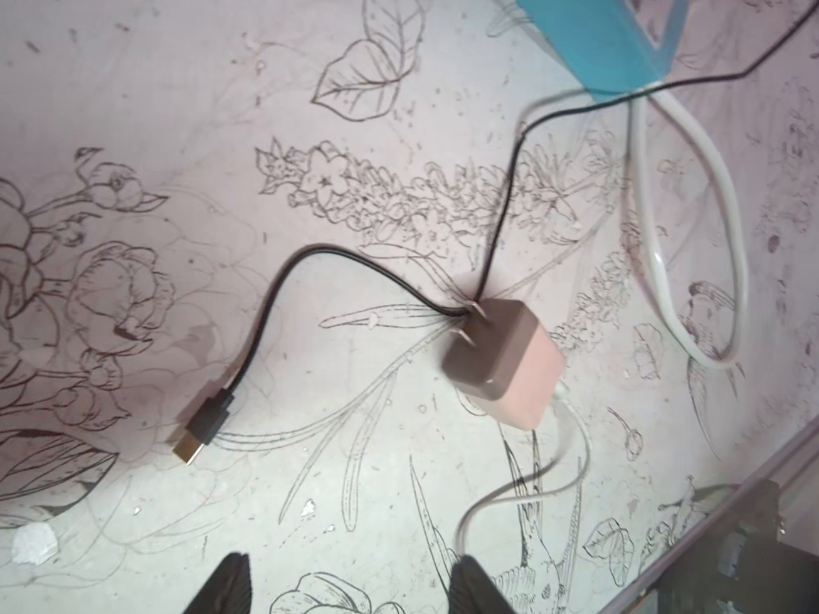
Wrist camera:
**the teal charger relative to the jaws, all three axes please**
115 millimeters to the right, 123 millimeters up and 166 millimeters forward, relative to the hand.

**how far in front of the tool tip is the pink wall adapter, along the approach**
91 millimeters or so.

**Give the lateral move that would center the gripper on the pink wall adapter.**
Around 63 millimeters to the right.

